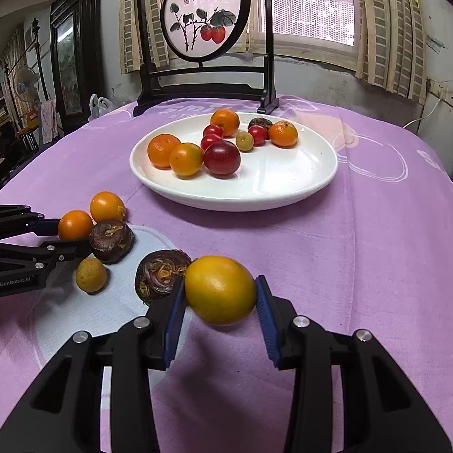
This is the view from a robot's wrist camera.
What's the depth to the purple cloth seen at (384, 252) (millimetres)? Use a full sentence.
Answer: Looking through the camera, the purple cloth seen at (384, 252) is about 153 millimetres away.
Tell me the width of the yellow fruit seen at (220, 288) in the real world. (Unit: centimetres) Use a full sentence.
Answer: The real-world width of the yellow fruit seen at (220, 288) is close to 3.6 centimetres.
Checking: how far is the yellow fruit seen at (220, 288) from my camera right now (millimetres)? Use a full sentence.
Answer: From the viewpoint of this photo, the yellow fruit seen at (220, 288) is 98 millimetres away.
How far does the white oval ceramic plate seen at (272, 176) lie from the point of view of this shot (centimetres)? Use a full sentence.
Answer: Seen from the camera, the white oval ceramic plate seen at (272, 176) lies at a depth of 23.3 centimetres.
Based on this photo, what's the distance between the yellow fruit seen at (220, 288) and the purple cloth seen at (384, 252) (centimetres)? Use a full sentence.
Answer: The segment joining the yellow fruit seen at (220, 288) and the purple cloth seen at (384, 252) has a length of 15.8 centimetres.
